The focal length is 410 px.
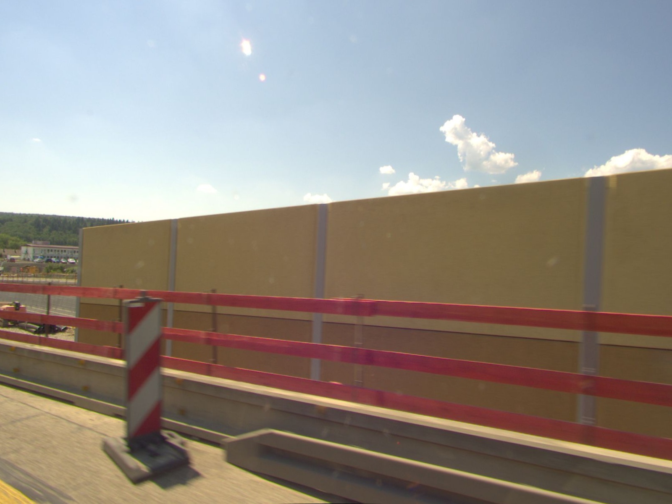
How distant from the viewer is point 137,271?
1241 centimetres

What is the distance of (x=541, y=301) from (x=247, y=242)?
6.53m

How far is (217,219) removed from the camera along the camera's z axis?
1071cm

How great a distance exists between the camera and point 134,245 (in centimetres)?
1252

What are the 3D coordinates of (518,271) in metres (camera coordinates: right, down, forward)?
(3.05, 0.31, 6.95)

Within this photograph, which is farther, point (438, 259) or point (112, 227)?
point (112, 227)

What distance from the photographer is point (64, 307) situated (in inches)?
2175

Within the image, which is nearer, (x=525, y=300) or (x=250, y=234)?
(x=525, y=300)

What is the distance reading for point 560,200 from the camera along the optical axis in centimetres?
666

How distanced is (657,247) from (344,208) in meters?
5.24

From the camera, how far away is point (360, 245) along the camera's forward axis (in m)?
8.49

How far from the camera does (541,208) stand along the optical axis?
22.3 ft

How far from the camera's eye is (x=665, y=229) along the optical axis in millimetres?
5979

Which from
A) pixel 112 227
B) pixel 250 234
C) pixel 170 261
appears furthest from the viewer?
pixel 112 227

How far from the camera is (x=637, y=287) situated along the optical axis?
612cm

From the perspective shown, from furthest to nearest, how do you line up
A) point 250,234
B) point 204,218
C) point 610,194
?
point 204,218 > point 250,234 > point 610,194

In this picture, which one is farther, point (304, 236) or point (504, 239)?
point (304, 236)

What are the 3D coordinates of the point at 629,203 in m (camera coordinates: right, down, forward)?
(4.34, -0.70, 6.21)

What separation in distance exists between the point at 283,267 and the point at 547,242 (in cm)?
540

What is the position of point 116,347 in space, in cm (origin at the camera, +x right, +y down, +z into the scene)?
(-692, 287, 1276)

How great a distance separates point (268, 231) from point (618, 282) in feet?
22.5

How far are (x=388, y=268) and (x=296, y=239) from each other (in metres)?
2.33

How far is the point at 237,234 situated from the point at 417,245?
470 centimetres
